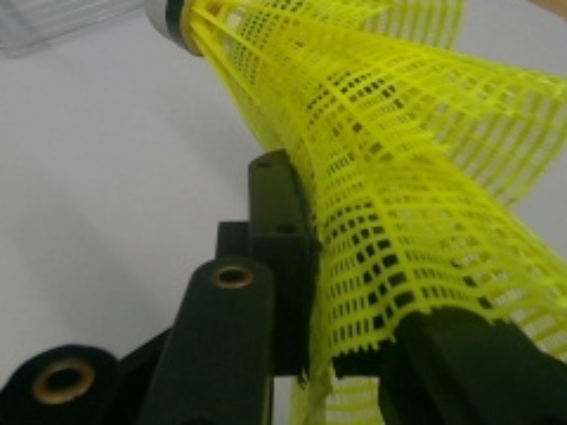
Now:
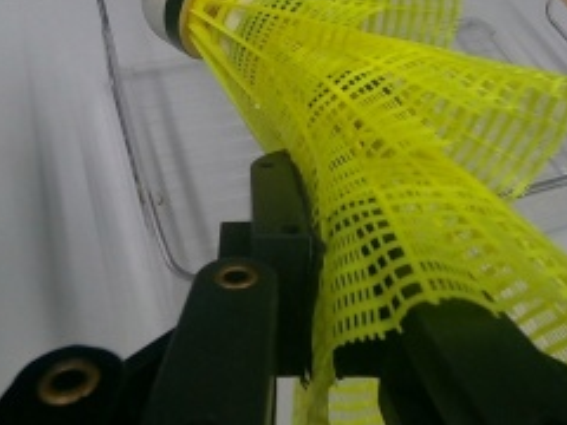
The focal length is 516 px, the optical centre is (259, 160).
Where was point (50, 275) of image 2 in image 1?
out of view
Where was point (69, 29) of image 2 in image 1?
out of view
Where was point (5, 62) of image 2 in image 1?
out of view
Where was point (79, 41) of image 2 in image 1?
out of view
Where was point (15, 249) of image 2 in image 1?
out of view
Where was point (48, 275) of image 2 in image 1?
out of view
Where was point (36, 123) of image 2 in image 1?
out of view
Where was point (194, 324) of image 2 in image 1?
on the gripper
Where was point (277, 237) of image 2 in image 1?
on the gripper
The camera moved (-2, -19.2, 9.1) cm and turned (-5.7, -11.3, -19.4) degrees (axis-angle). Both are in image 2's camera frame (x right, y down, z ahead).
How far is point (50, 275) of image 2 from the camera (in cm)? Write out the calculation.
Match in image 1: out of view, so can't triangulate
Depth ≈ 21.0 cm
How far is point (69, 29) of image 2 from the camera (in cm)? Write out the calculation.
Match in image 1: out of view, so can't triangulate
Depth ≈ 28.7 cm
